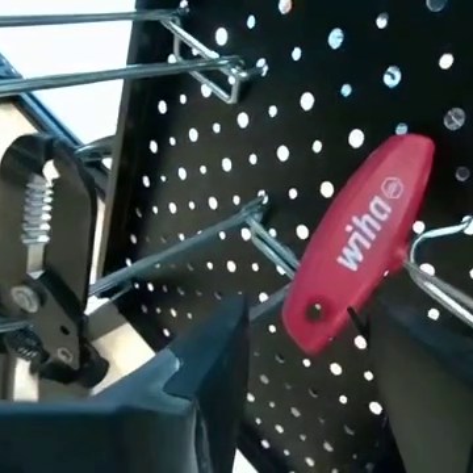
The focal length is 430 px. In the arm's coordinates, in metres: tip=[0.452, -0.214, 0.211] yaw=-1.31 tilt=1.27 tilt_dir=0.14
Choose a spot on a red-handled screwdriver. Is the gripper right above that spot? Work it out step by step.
Red-handled screwdriver: pixel (361, 243)
Spot straight below the gripper: below the image
Error right in the image ≈ 0.014 m
Error up in the image ≈ 0.023 m
Image right, in the arm's axes = (cos(yaw), sin(yaw)) = (cos(-1.31), sin(-1.31)) = (0.258, -0.966)
Image up, in the arm's axes = (-sin(yaw), cos(yaw)) = (0.966, 0.258)
Move = error right · image right + error up · image up = 0.014 · (0.258, -0.966) + 0.023 · (0.966, 0.258) = (0.026, -0.008) m
New position = tip + move = (0.452, -0.214) + (0.026, -0.008) = (0.478, -0.222) m
Distance to move = √(0.026² + (-0.008)²) = 0.027 m
Lined up (within 0.02 m)? 0.027 ≥ 0.02, so no
